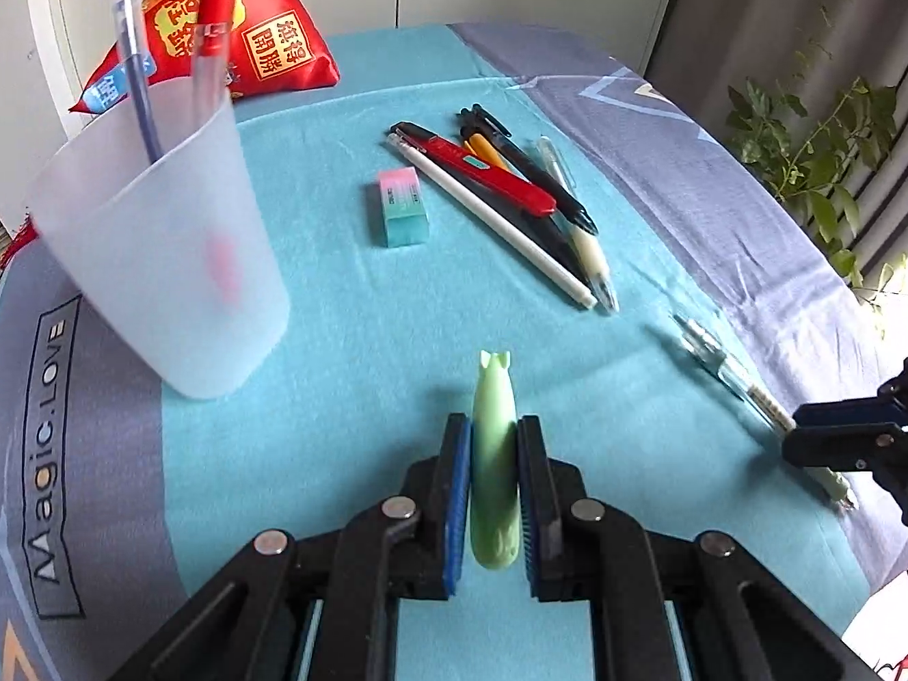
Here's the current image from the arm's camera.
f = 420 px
Question: Which side, right or left, should the arm veer to deliberately nudge the frosted cup?
Answer: Left.

Question: If a cover slid in from the right edge of the image, would the block eraser seen at (398,208) be hidden after or before the frosted cup?
Answer: Before.

Question: Zoomed in at the top of this image and scrolling down, which of the frosted cup or the green eraser seen at (494,450) comes into view first?
Answer: The frosted cup.

